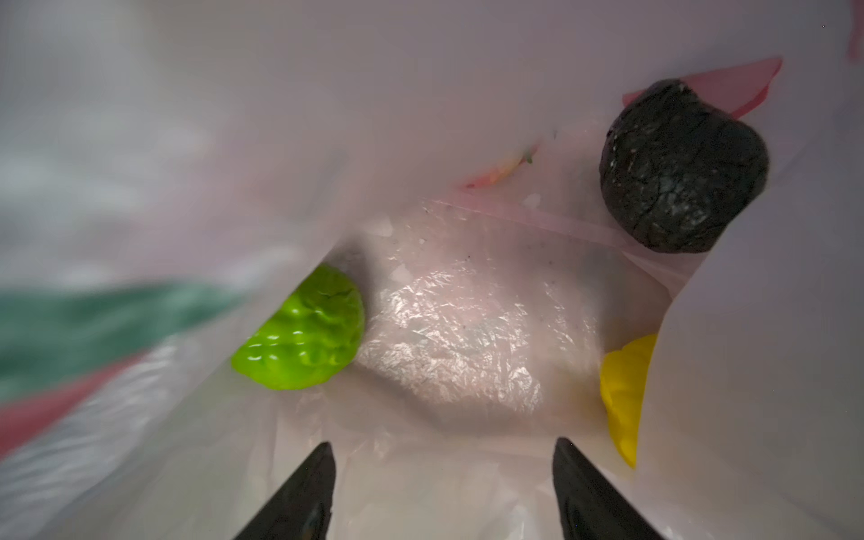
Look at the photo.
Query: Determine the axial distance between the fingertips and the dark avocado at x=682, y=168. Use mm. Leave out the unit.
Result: 75
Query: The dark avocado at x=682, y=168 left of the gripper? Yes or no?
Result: No.
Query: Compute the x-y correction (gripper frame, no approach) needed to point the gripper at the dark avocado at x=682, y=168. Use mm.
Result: right by 105; up by 69
